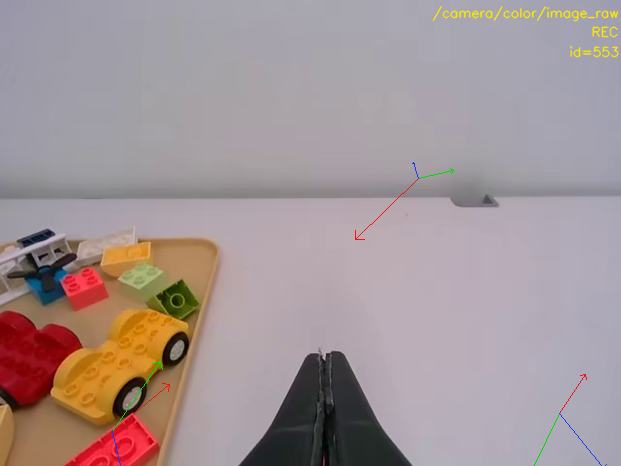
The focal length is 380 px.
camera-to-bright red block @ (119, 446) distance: 247 mm
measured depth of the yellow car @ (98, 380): 275 mm
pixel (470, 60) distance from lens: 499 mm
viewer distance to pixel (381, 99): 524 mm
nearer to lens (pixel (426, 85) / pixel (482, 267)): pixel (482, 267)
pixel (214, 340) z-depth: 339 mm
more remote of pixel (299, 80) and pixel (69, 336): pixel (299, 80)
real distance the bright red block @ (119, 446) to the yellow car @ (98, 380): 53 mm
